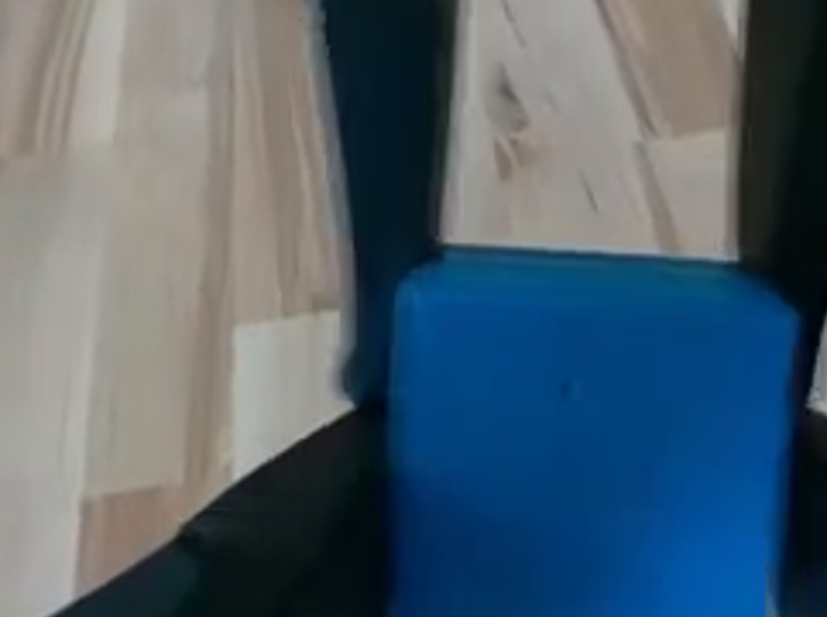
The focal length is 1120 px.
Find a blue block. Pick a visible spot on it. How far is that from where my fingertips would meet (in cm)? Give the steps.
Where the fingertips would meet: at (601, 454), depth ≈ 11.0 cm
Blue block: at (595, 368), depth ≈ 9.0 cm
Forward = object depth - fingertip depth = 9.0 - 11.0 = -2.0 cm
Right of the fingertips ≈ -0.2 cm
Down from the fingertips ≈ -1.0 cm
Total distance = √(forward² + right² + down²) = √((-2.0)² + (-0.2)² + (-1.0)²) = 2.2 cm
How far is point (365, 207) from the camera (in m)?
0.097
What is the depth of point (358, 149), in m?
0.096
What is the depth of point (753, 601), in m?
0.091
